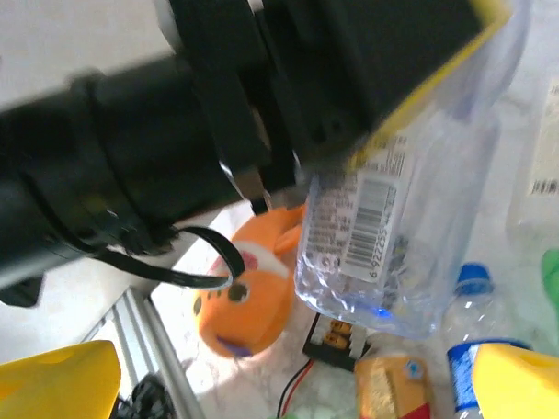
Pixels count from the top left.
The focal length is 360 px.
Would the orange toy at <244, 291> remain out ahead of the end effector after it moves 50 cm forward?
no
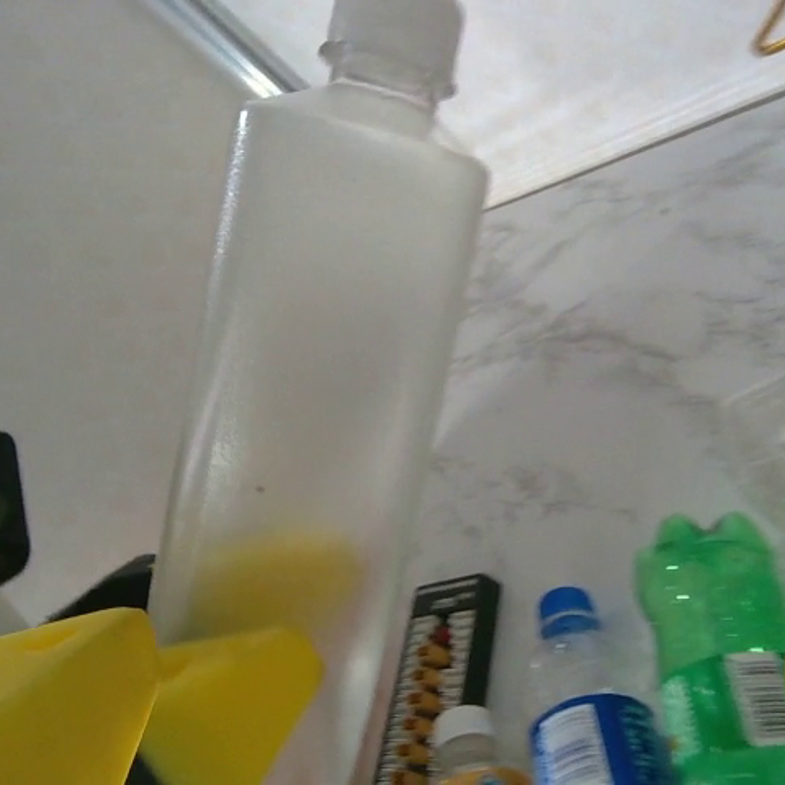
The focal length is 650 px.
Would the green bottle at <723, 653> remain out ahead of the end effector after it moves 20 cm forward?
no
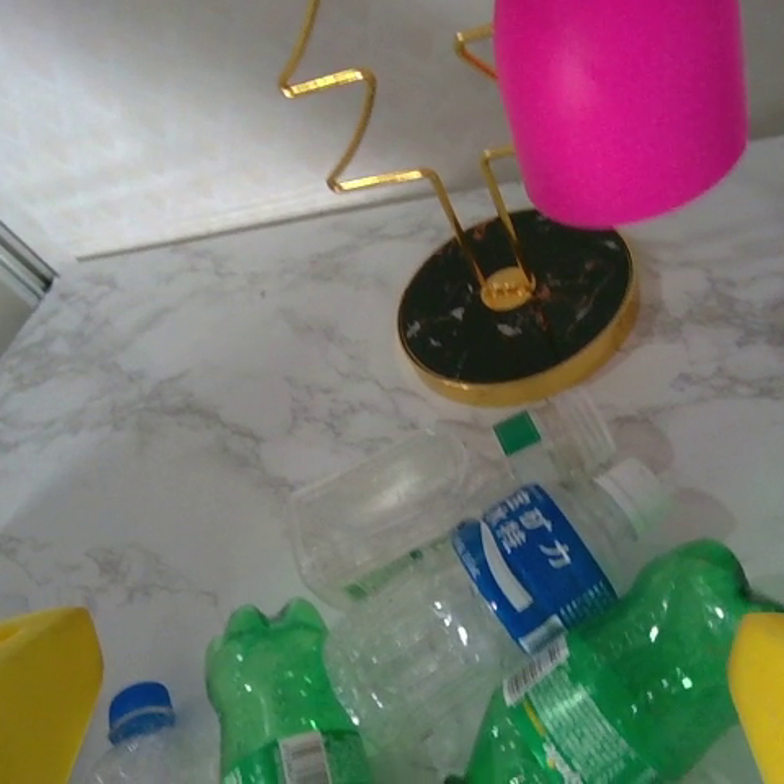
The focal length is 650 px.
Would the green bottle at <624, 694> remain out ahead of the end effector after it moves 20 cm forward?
no
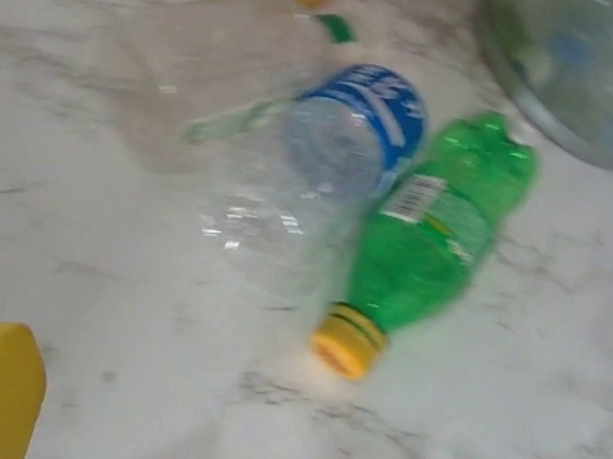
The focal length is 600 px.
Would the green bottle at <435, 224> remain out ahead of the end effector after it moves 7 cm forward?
yes
